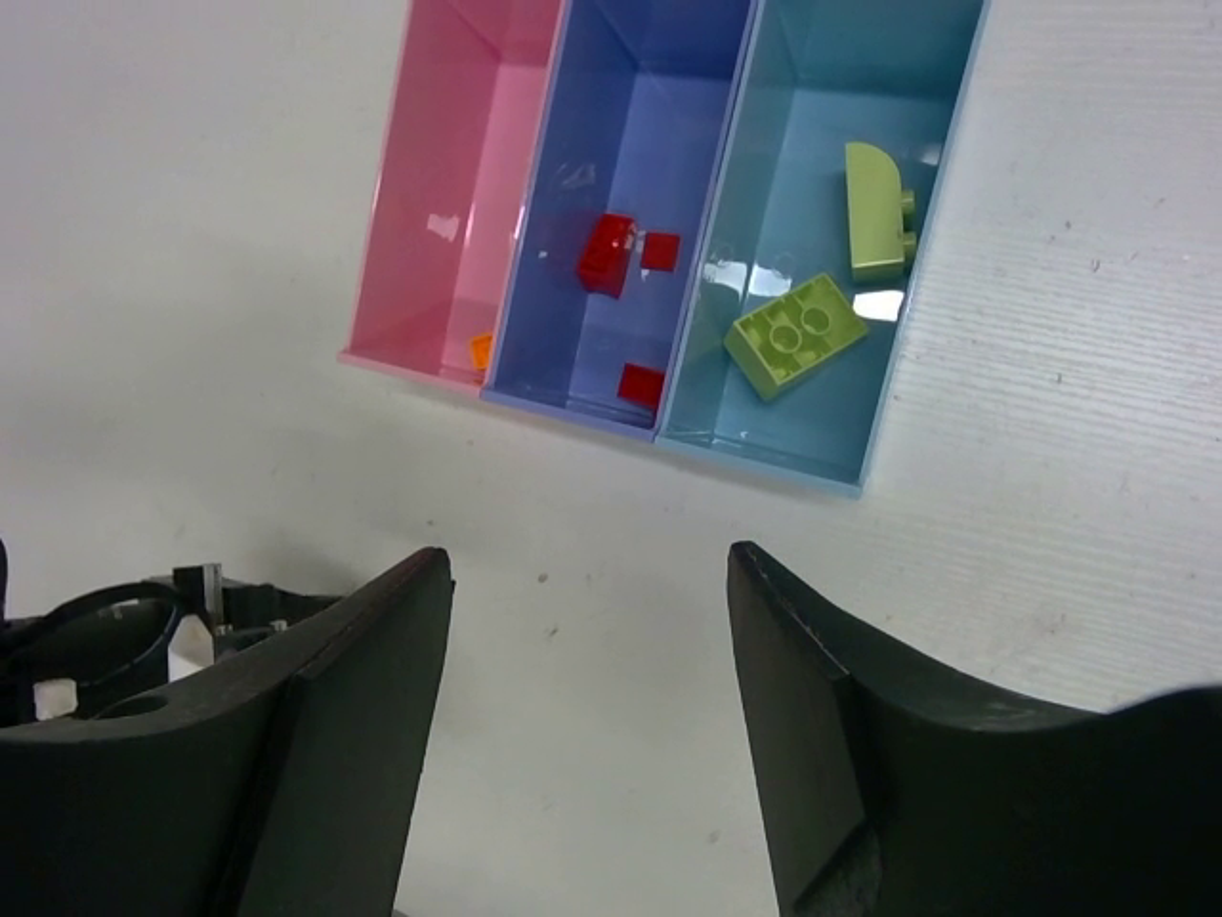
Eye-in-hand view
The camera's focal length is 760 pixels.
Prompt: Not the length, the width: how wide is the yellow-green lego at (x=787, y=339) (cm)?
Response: About 3.1 cm, judging by the image.

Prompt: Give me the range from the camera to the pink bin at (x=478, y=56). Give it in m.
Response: Around 0.354 m.

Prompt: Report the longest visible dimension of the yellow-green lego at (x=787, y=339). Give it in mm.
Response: Around 52 mm, longest side.

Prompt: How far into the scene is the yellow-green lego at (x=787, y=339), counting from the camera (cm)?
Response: It's roughly 30.9 cm from the lens.

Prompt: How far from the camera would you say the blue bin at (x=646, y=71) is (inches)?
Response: Depth: 13.5 in.

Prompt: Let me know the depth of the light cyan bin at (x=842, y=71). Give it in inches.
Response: It's about 12.0 in away.

